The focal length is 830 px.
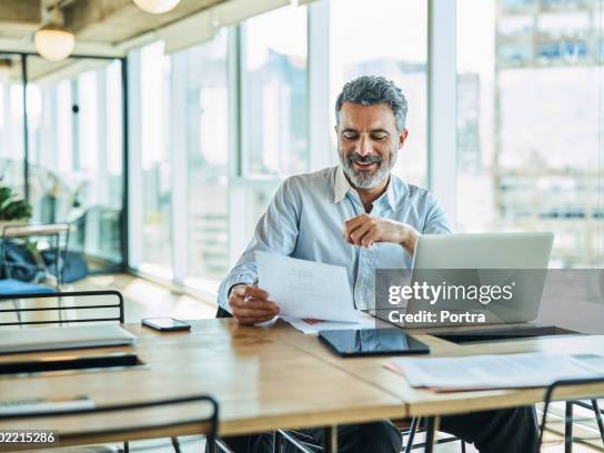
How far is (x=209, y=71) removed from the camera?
8045 mm

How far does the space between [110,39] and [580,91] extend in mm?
6770

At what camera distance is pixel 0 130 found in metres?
9.54

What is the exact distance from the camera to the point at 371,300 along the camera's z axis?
9.01 feet

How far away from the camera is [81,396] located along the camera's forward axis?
1.51 meters

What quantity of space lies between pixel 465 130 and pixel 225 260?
3.32 metres

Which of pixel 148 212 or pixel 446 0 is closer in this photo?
pixel 446 0

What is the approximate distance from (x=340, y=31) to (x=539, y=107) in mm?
2140

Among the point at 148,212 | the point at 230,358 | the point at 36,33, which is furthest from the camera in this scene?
the point at 148,212

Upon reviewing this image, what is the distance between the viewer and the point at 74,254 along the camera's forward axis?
32.6 ft

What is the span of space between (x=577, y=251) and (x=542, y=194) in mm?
4554

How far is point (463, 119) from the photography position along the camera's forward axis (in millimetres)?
4706

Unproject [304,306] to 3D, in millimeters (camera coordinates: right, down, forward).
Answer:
(7, 215, 2233)

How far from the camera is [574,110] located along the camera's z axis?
5482 mm

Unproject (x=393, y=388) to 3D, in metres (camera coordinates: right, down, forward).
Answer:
(0.17, 0.31, 1.58)

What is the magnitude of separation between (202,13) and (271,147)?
150 centimetres

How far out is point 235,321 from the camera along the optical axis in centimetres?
233

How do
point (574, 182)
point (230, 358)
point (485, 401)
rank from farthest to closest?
point (574, 182), point (230, 358), point (485, 401)

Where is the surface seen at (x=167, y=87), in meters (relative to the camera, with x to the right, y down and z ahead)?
(-1.47, -1.52, 9.13)

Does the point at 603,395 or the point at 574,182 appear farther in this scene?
the point at 574,182

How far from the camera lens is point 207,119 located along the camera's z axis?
8124mm

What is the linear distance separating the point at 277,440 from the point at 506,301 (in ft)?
2.73
